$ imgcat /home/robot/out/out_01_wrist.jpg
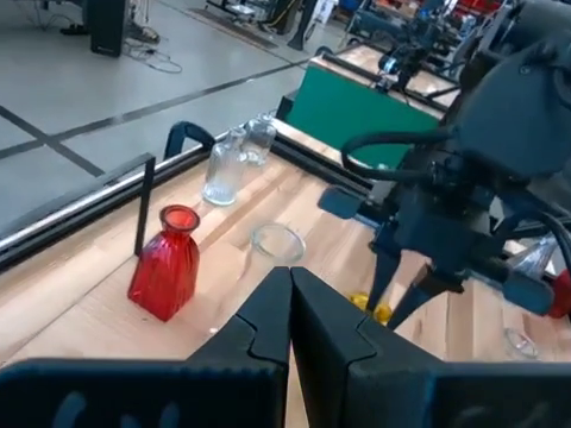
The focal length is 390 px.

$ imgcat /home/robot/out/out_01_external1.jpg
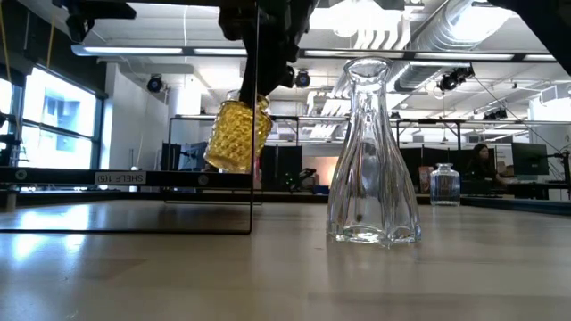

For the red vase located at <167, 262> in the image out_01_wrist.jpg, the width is 5.8 cm.
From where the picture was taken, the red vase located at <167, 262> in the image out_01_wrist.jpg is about 36.4 cm away.
